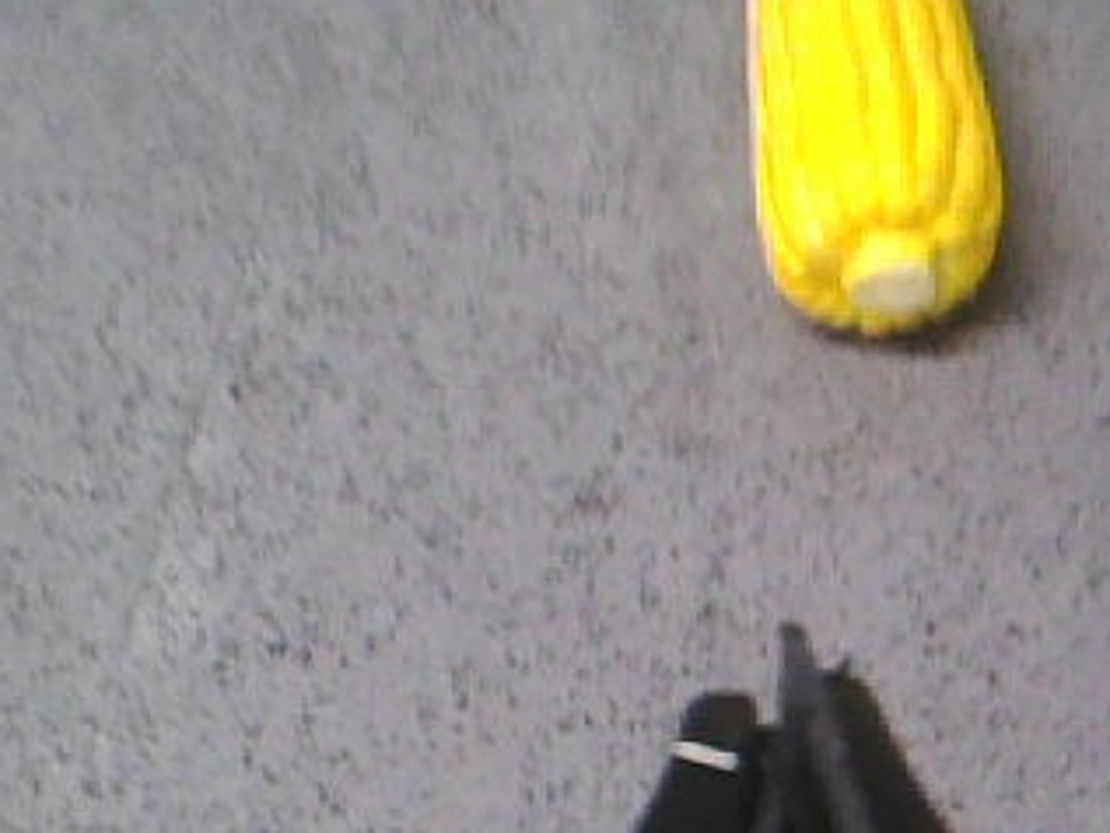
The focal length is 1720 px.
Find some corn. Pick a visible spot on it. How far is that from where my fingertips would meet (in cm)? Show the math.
Where the fingertips would meet: pixel (800, 821), depth ≈ 11.7 cm
Corn: pixel (873, 117), depth ≈ 34.5 cm
Forward = object depth - fingertip depth = 34.5 - 11.7 = 22.8 cm
Right of the fingertips ≈ 2.1 cm
Down from the fingertips ≈ -7.8 cm
Distance = sqrt(forward^2 + right^2 + down^2) = sqrt(22.8^2 + 2.1^2 + (-7.8)^2) = 24.2 cm
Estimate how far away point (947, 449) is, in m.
0.34
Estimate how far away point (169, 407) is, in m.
0.36
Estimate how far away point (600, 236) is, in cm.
39.0
